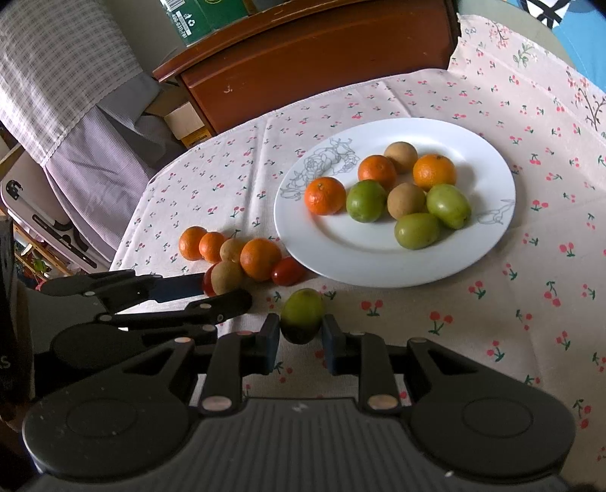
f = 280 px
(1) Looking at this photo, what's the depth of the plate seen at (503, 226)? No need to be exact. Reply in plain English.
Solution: Close to 146 mm.
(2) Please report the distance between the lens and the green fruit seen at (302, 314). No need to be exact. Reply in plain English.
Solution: 138 mm or so.
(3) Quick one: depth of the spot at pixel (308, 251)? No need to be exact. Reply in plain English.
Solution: About 199 mm.
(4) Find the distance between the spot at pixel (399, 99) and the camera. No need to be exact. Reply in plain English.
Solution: 307 mm.
